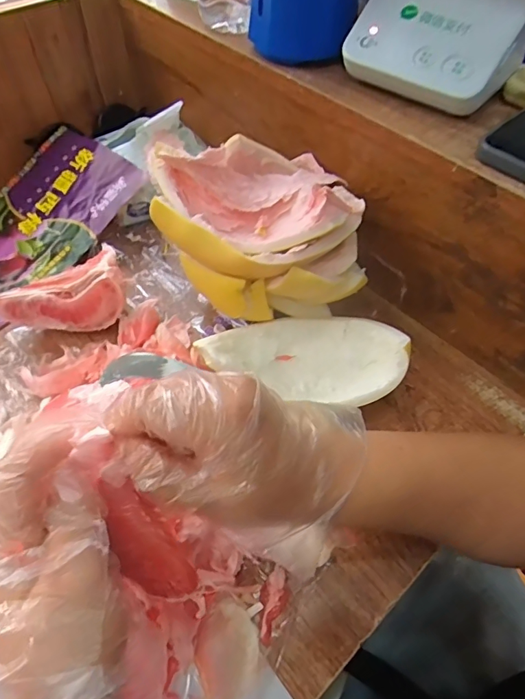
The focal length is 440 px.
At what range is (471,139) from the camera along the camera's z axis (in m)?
0.322

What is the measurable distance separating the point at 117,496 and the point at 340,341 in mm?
230

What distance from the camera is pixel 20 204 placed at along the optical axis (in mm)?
487

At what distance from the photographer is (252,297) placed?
0.350 metres

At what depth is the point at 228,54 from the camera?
417 millimetres

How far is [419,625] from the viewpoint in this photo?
0.502 metres

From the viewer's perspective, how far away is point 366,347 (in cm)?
36.7

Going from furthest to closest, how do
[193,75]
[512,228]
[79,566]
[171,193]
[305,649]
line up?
1. [193,75]
2. [171,193]
3. [512,228]
4. [305,649]
5. [79,566]

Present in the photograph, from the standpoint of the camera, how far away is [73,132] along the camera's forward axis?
0.517 meters

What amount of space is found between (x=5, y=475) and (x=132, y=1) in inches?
19.68

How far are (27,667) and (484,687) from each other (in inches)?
17.78

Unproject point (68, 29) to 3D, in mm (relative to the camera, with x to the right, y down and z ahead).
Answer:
(-200, -329, 494)

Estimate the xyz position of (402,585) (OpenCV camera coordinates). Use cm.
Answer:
(9.5, 16.0, 28.4)

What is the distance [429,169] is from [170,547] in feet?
0.993

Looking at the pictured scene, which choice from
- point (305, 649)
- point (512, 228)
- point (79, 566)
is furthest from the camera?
point (512, 228)

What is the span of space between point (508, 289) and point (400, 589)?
0.748 feet

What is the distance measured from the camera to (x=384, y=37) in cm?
34.2

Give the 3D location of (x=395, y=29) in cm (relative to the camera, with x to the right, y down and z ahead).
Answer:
(9.8, -23.3, 34.1)

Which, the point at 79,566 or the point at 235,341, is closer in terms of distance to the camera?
the point at 79,566

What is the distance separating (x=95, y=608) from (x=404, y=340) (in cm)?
26.1

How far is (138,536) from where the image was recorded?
21.0 centimetres

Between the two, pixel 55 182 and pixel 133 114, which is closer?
pixel 55 182

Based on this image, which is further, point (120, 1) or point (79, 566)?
point (120, 1)
